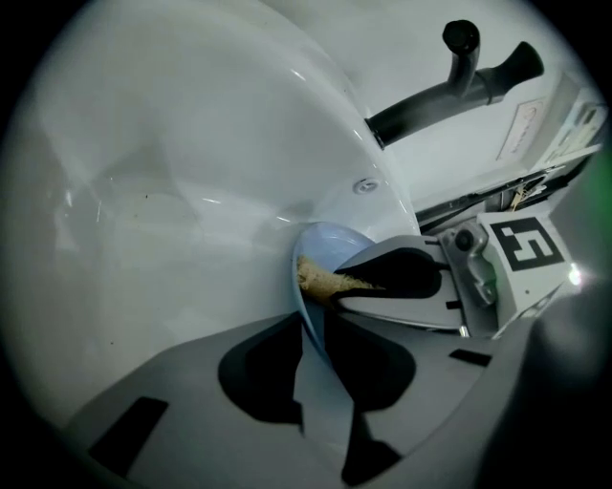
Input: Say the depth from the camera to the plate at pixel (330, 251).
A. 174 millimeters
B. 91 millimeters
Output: A
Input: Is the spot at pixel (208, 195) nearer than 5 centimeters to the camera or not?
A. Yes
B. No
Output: B
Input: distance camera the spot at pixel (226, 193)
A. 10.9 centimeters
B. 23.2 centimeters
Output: A
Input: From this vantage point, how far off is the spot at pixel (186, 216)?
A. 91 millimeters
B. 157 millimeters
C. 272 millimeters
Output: A
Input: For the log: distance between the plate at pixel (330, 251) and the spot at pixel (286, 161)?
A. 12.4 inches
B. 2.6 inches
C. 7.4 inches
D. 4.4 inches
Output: D
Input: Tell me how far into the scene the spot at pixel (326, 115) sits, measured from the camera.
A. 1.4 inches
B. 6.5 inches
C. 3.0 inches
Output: C
